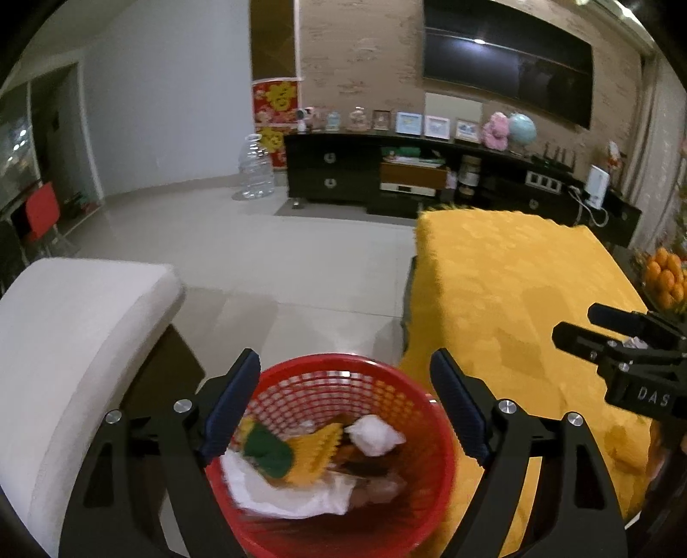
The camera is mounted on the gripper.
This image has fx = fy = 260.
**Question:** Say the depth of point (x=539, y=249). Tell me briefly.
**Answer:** Around 43.9 cm.

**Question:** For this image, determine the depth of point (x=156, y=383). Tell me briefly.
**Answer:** Around 34.6 cm.

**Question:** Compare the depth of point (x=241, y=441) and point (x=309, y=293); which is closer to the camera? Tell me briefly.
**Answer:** Looks like point (x=241, y=441).

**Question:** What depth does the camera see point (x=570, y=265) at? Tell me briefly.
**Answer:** Maybe 40.0 cm.

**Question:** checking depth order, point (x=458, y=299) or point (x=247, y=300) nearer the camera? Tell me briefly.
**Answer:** I'd say point (x=458, y=299).

